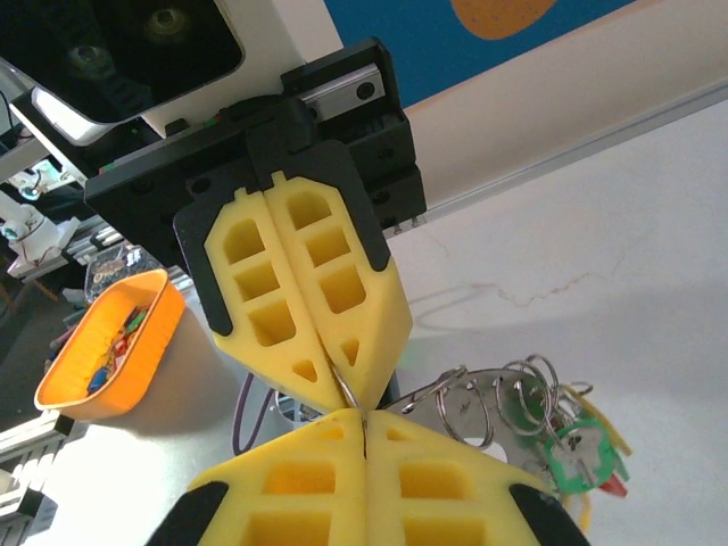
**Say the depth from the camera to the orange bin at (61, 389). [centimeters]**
66.0 centimeters.

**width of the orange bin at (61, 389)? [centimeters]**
24.0 centimeters.

